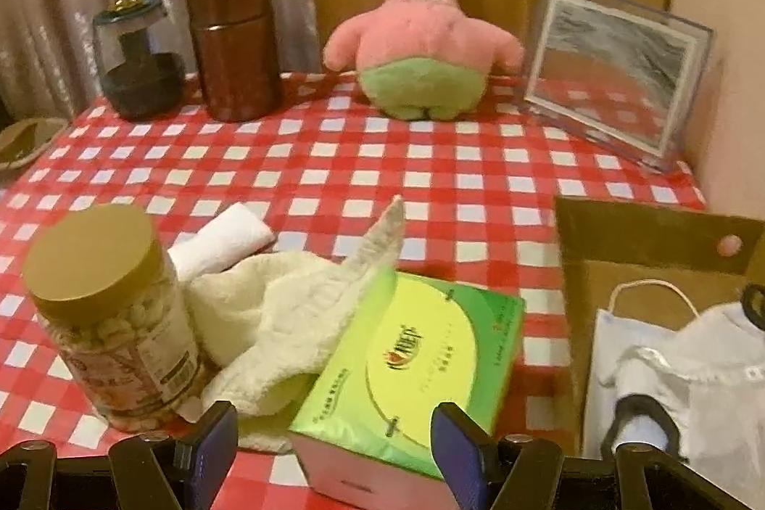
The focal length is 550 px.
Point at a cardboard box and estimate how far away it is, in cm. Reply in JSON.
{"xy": [422, 343], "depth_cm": 29.7}
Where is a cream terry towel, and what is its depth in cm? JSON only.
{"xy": [269, 320], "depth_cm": 37.2}
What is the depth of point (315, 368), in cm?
32.5
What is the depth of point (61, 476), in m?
0.09
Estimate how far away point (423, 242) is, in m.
0.49
